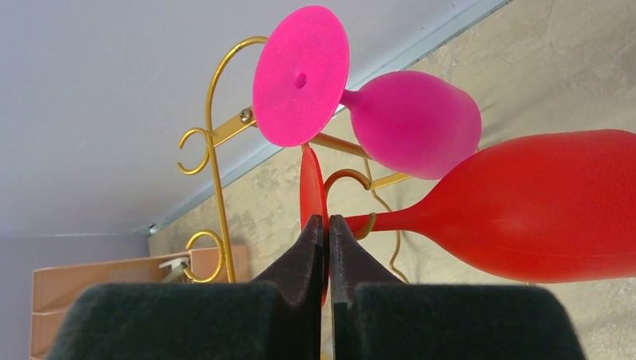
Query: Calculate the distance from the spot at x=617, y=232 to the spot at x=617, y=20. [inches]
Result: about 14 inches
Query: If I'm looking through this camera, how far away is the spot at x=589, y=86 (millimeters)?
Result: about 376 millimeters
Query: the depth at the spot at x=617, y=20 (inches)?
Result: about 14 inches
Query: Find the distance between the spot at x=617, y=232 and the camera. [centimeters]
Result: about 15 centimeters
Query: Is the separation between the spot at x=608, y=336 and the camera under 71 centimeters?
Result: yes
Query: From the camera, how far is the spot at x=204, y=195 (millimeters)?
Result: about 831 millimeters
